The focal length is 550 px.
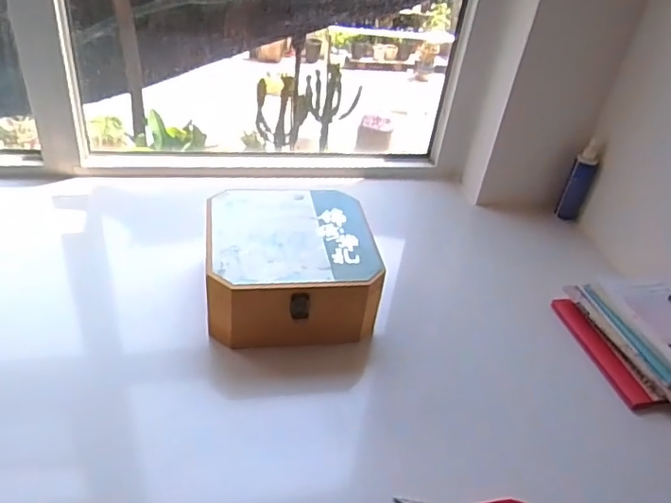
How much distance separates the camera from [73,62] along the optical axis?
0.965 m

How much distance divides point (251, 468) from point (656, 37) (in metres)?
1.313

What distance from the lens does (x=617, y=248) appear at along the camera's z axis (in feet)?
3.447

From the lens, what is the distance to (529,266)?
46.35 inches

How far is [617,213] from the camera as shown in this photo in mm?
1029

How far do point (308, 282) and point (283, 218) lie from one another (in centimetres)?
15.0

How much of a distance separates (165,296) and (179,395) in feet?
0.891

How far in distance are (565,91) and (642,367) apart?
576 mm

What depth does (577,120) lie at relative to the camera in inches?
42.63

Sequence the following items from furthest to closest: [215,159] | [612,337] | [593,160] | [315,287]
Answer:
1. [215,159]
2. [593,160]
3. [612,337]
4. [315,287]

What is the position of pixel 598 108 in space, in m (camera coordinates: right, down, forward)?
(0.499, -0.272, 1.045)

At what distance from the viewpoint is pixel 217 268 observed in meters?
0.725

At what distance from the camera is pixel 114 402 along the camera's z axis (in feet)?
4.768

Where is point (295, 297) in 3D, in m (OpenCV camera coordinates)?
(-0.052, 0.060, 0.720)

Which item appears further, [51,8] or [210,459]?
[210,459]

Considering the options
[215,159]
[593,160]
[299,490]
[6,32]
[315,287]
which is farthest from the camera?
[299,490]

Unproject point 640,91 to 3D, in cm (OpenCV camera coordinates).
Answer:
(51.9, -27.3, 93.8)

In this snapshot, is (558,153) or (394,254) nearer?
(558,153)

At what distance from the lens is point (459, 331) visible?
4.253 ft

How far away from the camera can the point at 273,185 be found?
1.305 metres

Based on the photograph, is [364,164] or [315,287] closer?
[315,287]

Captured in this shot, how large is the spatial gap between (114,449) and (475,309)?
99.6cm

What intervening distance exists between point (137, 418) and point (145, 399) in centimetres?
5.3
